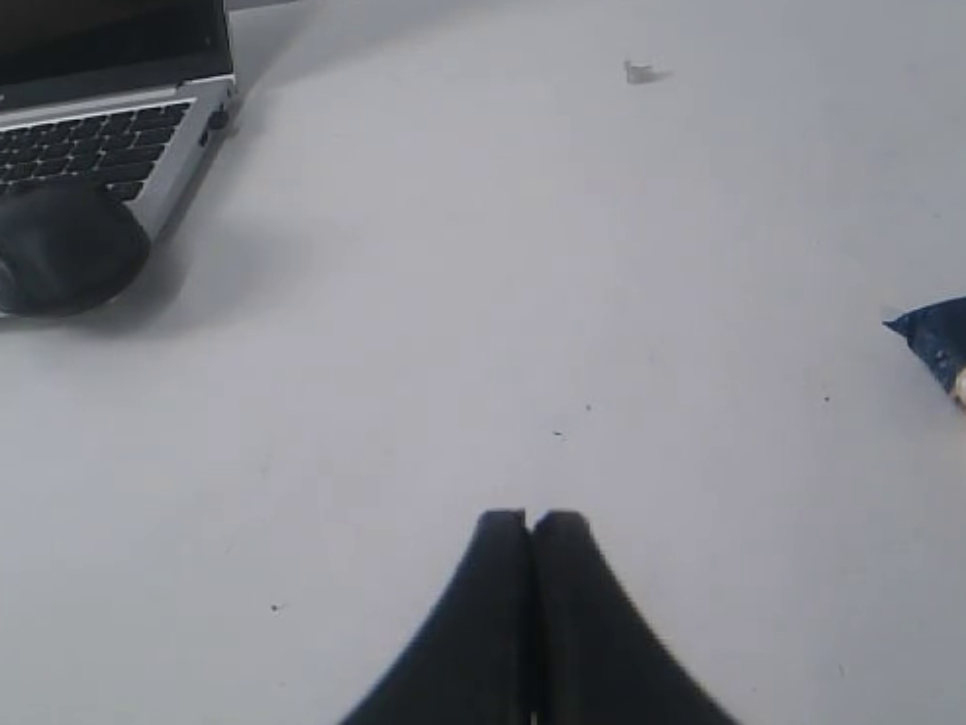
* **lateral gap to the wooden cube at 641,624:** wooden cube not visible
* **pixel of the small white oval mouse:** no small white oval mouse visible
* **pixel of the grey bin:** can't see any grey bin
